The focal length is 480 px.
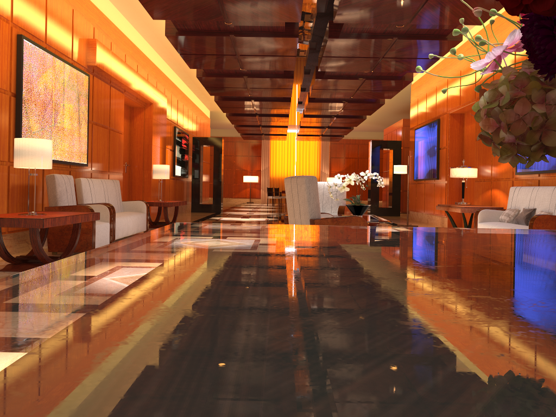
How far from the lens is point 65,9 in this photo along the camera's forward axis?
6850mm

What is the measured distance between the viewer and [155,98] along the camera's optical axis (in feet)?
36.9

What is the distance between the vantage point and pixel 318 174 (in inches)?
1079

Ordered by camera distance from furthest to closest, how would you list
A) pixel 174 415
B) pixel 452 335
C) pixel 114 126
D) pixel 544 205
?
pixel 114 126, pixel 544 205, pixel 452 335, pixel 174 415

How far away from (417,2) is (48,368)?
6.76 metres

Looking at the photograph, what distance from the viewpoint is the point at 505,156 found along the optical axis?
1.83 feet

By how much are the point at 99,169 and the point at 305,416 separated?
8614 millimetres

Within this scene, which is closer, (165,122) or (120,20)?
(120,20)

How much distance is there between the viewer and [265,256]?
0.65m

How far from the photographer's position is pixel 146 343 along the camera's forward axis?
0.28m

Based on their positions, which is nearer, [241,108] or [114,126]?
[114,126]

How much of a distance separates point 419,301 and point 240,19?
23.3ft

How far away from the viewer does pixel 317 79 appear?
35.1ft

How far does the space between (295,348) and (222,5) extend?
22.3ft

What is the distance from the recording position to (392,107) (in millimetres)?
19207

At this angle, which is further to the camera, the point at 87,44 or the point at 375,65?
the point at 375,65

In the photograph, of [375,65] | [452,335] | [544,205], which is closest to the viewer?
[452,335]

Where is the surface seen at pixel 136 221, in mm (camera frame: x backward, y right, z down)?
(-7779, -2287, 517)

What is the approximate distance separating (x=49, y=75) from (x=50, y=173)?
1.29m

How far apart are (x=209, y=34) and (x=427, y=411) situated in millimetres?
8098

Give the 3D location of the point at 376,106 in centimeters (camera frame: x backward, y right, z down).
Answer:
(-1392, 285, -240)

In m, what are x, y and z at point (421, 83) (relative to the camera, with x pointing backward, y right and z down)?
(-13.23, 3.95, -2.91)

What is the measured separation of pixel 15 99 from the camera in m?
5.61
